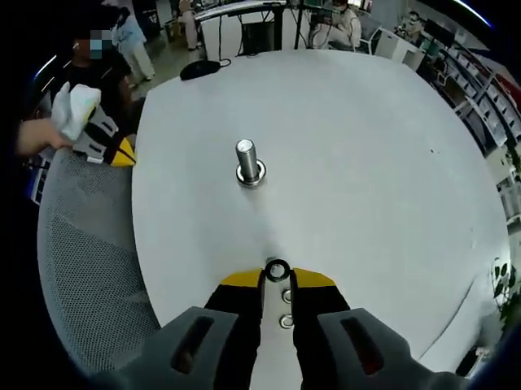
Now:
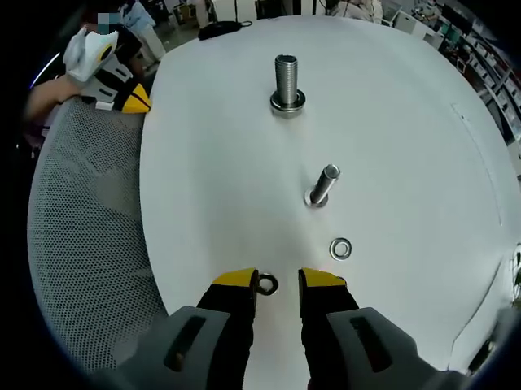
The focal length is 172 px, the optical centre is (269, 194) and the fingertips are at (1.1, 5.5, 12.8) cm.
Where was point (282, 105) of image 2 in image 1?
[245, 178]
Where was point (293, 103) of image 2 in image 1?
[255, 177]
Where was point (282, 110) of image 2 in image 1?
[246, 183]
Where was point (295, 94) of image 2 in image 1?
[257, 170]
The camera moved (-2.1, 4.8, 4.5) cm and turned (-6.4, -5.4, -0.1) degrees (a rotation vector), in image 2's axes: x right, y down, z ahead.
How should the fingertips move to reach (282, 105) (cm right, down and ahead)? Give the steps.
In image 1: (245, 178)
Lens distortion: too large to triangulate
Estimated depth ≈ 15.6 cm
Right of the camera ≈ 1.2 cm
Down from the camera ≈ -9.0 cm
Offset = (right, down, depth) − fingertips = (1.2, -9.0, 15.6) − (1.1, 5.5, 12.8) = (0.1, -14.5, 2.8) cm
Between the fingers? no
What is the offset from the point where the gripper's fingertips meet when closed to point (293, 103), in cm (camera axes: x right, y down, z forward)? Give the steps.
In image 1: (255, 177)
Lens distortion: too large to triangulate
Estimated depth ≈ 15.5 cm
Right of the camera ≈ 2.4 cm
Down from the camera ≈ -9.2 cm
Offset = (right, down, depth) − fingertips = (2.4, -9.2, 15.5) − (1.1, 5.5, 12.8) = (1.3, -14.7, 2.7) cm
Between the fingers? no
